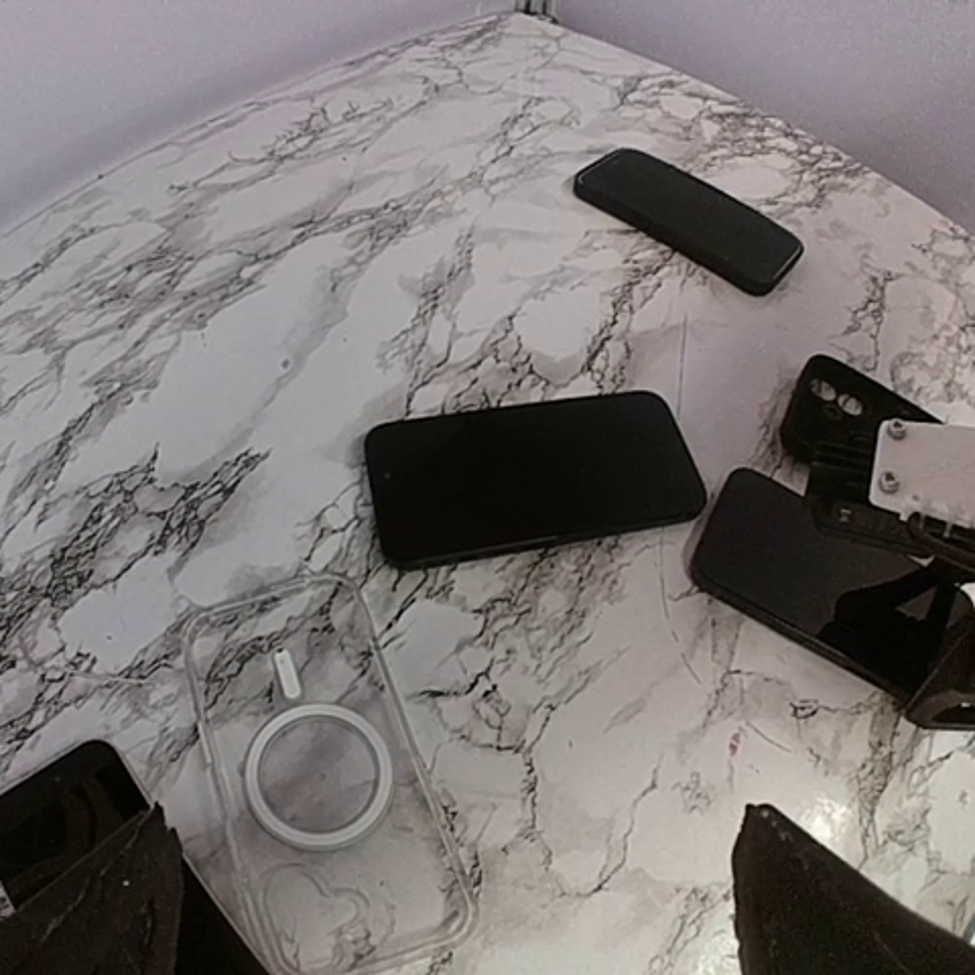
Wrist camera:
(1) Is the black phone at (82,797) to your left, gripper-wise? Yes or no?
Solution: Yes
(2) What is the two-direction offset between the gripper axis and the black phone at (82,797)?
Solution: 0.139 m to the left, then 0.103 m down.
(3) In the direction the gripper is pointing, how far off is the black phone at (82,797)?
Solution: 0.087 m.
